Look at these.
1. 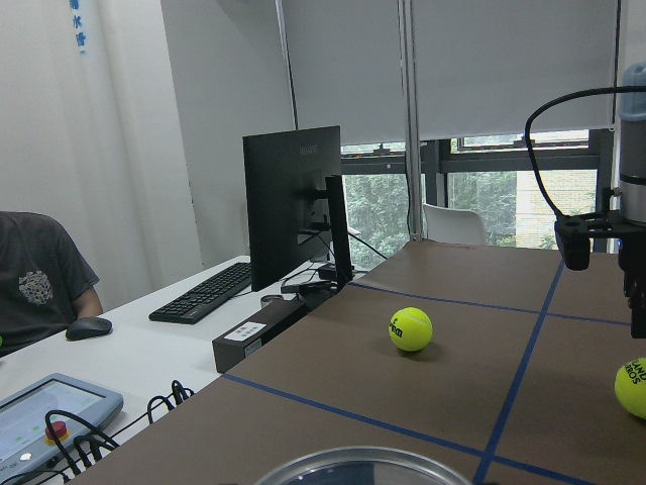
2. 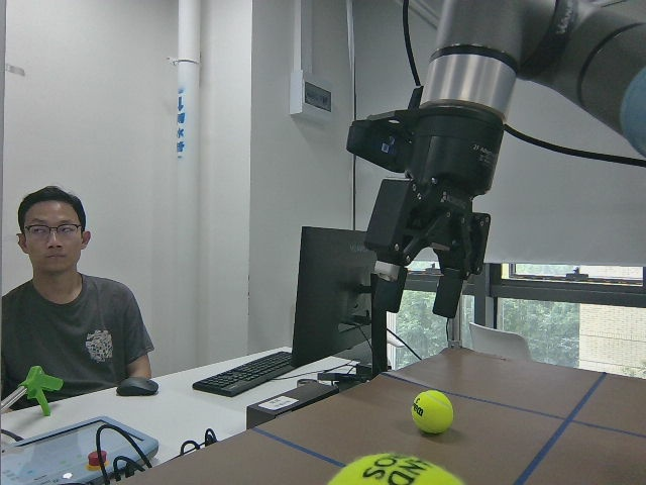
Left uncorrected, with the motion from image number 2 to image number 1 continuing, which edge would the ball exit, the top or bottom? top
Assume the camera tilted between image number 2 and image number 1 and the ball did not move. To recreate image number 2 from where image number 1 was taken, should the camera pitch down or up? up
